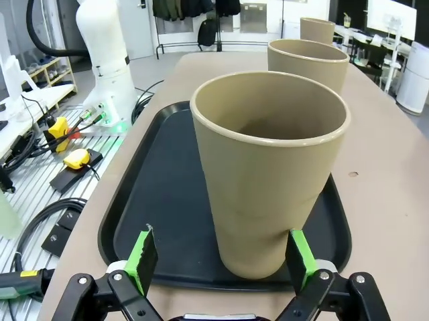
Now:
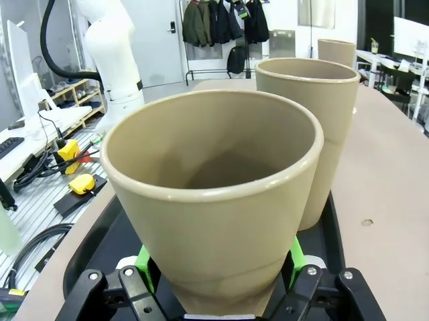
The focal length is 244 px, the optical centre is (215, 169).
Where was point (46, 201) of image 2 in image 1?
[40, 180]
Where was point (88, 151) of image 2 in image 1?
[78, 127]
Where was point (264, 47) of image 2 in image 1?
[235, 20]
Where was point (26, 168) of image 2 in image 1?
[14, 151]
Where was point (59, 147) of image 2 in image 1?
[49, 125]
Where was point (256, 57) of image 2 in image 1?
[226, 30]
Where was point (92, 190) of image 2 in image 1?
[88, 164]
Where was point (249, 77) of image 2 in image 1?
[220, 49]
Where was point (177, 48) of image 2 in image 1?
[147, 23]
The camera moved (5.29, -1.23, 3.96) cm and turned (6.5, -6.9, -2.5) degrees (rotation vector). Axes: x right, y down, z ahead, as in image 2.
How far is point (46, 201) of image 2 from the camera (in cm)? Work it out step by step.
Match in image 1: (40, 180)
Lens distortion: too large to triangulate
Depth by eye ≈ 54.1 cm
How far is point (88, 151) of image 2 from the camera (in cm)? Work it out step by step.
Match in image 1: (78, 127)
Lens distortion: too large to triangulate
Depth by eye ≈ 64.9 cm
